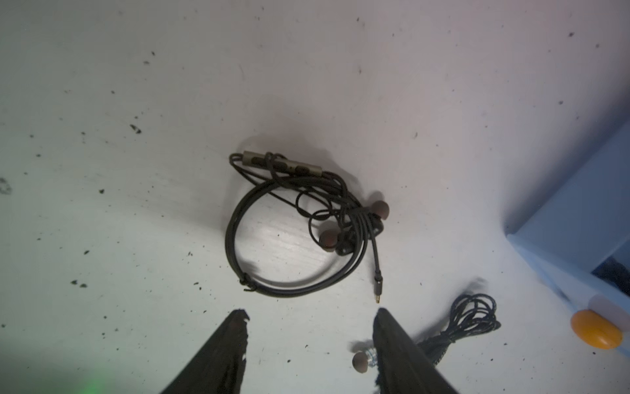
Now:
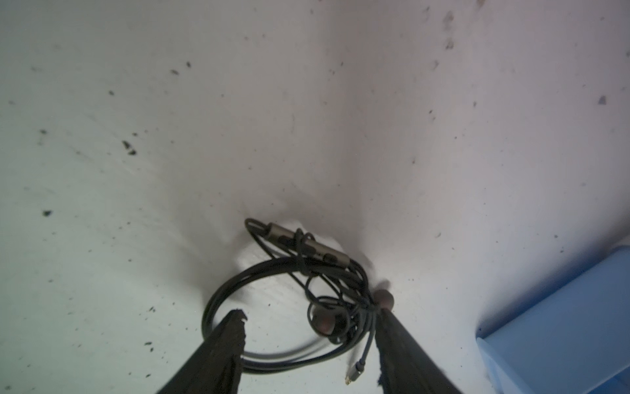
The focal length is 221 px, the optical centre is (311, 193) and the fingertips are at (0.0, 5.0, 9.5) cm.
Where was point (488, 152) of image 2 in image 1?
[434, 37]
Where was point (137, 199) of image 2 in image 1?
[152, 166]
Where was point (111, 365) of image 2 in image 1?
[176, 305]
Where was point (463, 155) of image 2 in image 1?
[408, 48]
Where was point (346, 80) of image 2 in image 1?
[271, 20]
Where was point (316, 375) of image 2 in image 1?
[345, 298]
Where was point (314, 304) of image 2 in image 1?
[312, 222]
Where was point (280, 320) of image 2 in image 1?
[293, 248]
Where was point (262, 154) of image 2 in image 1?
[227, 105]
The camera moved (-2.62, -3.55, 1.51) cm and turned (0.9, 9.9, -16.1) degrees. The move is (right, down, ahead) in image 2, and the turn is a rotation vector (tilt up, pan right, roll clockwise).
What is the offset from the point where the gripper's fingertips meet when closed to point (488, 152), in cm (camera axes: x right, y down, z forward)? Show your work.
Same point in image 1: (434, 37)
Lens distortion: small
Corrected for the turn = (434, 37) rotated by (-0.9, -9.9, 16.1) degrees = (421, 87)
Shift in x = 421 - 488 = -67 px
Pixels from centre = 421 - 311 = 110 px
Depth = (focal length * move right - pixels from centre * move ahead) / shift = (221 * (-2.62) - 110 * 1.51) / (-67) = (-579.02 - 166.1) / (-67) = -745.12 / (-67) = 11.1 cm
Right of the camera: about 8.9 cm
Down from the camera: about -1.9 cm
Offset = (right, down, depth) - fingertips = (8.9, -1.9, 11.1) - (0.0, 5.0, 9.5) = (8.9, -6.9, 1.6) cm
Between the fingers? no
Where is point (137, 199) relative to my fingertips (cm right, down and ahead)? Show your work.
Same point in image 1: (152, 166)
Lens distortion: small
Corrected for the turn = (152, 166) rotated by (-0.9, -9.9, 16.1) degrees = (103, 110)
Shift in y = 110 - 199 = -89 px
Pixels from centre = 110 - 193 = -83 px
Depth = (focal length * move down - pixels from centre * move ahead) / shift = (221 * (-3.55) - (-83) * 1.51) / (-89) = (-784.55 - (-125.33)) / (-89) = -659.22 / (-89) = 7.4 cm
Right of the camera = (x - centre x) * depth / focal length = (137 - 311) * 7.4 / 221 = -5.8 cm
Down from the camera = (y - centre y) * depth / focal length = (199 - 193) * 7.4 / 221 = 0.2 cm
Offset = (right, down, depth) - fingertips = (-5.8, 0.2, 7.4) - (0.0, 5.0, 9.5) = (-5.8, -4.8, -2.1) cm
Between the fingers? no
